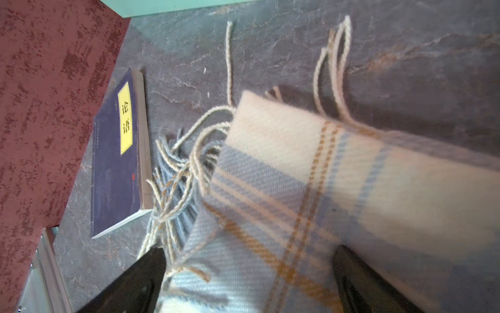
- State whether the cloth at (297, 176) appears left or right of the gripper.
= right
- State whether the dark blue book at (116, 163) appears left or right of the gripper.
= left
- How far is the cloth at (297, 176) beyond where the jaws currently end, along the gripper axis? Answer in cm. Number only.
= 2.1
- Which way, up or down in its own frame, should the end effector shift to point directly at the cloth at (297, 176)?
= up
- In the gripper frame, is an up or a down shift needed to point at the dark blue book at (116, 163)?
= down
